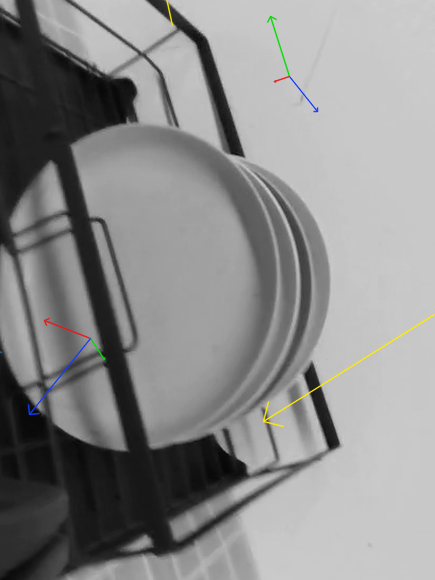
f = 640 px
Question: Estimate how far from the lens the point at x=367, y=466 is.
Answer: about 19.9 inches

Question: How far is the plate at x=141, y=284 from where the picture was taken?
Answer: about 14.3 inches

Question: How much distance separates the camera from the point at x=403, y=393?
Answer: about 19.4 inches

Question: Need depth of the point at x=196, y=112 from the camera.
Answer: about 22.1 inches

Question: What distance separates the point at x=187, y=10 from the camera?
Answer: about 22.0 inches

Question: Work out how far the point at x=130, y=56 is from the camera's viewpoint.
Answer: about 23.1 inches

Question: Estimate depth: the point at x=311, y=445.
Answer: about 20.8 inches

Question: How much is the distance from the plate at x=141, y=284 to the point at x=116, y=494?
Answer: about 6.1 inches

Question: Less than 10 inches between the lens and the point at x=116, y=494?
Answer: no

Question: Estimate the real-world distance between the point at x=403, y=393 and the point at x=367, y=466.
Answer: about 2.5 inches

